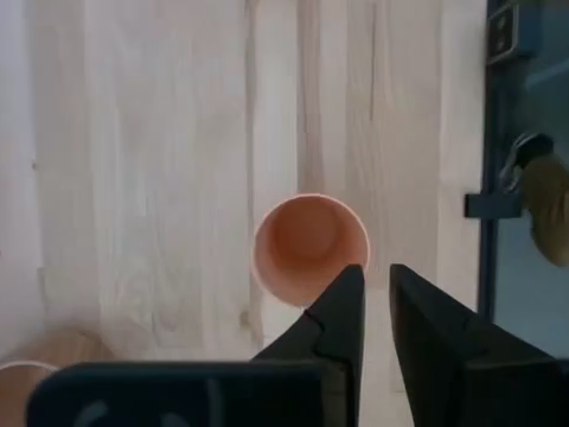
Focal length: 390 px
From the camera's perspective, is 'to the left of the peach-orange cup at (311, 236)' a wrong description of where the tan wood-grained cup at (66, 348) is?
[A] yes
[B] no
B
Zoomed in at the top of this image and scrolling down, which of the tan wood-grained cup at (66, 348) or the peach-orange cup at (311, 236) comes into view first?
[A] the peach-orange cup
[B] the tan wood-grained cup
A
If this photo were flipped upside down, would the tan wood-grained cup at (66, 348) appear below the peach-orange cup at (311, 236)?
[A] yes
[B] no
B
